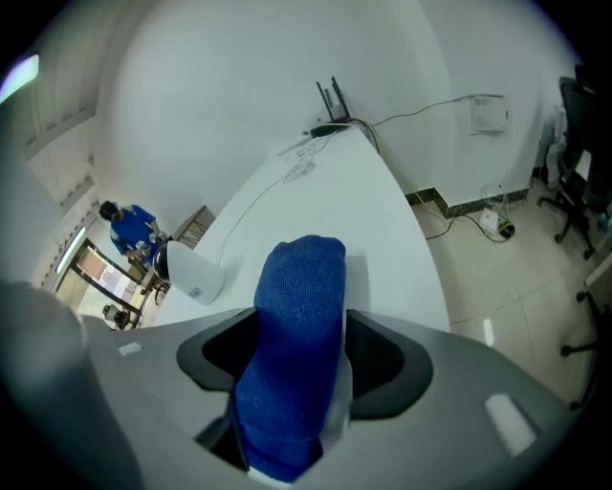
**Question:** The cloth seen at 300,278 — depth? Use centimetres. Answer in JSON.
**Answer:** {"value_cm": 8.8}

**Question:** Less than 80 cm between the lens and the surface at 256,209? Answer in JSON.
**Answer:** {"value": true}

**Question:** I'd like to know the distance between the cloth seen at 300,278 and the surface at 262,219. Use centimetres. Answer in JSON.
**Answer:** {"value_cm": 23.7}

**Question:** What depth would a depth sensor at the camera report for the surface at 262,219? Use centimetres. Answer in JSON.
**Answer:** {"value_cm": 29.7}

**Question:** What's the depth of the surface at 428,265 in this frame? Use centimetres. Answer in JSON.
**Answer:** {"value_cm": 9.7}

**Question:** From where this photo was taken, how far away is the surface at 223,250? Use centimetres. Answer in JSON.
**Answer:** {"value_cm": 30.4}

